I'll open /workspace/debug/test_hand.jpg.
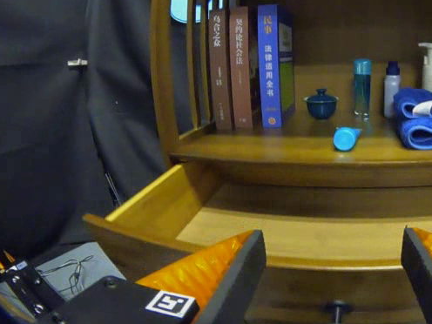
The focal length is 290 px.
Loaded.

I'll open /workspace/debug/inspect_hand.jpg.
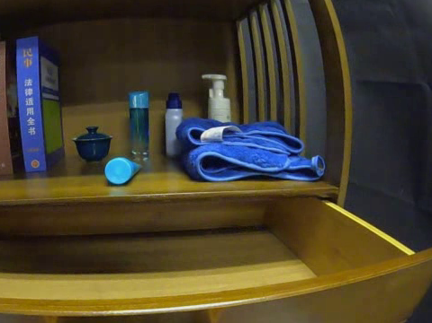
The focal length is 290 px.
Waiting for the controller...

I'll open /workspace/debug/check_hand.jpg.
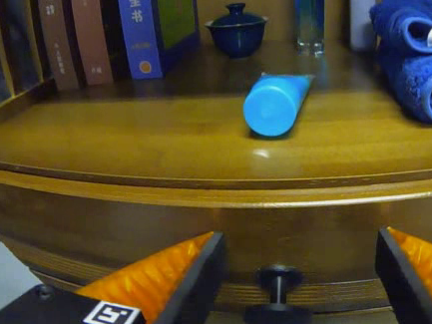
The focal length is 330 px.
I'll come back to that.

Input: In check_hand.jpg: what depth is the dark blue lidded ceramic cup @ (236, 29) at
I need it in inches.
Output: 12.9 inches
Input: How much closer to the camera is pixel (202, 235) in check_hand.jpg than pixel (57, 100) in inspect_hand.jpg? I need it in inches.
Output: 15.0 inches
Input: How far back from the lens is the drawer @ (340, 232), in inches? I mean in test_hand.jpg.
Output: 14.4 inches
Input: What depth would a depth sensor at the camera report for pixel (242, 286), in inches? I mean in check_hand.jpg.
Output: 6.7 inches
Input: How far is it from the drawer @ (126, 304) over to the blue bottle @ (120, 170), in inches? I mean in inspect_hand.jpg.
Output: 8.8 inches
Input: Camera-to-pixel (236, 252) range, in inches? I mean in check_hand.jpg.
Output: 6.3 inches
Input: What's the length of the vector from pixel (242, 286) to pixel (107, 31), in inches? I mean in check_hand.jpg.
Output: 11.9 inches
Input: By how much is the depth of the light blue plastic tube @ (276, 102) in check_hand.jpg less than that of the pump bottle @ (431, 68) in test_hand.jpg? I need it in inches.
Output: 9.4 inches
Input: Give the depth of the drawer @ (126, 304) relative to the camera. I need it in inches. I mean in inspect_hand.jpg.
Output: 4.6 inches
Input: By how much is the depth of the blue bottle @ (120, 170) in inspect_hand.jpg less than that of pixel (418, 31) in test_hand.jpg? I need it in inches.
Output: 5.6 inches
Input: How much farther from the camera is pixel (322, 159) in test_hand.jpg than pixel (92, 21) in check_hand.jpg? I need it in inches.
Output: 2.2 inches
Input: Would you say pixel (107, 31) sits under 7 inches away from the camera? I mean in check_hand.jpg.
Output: No
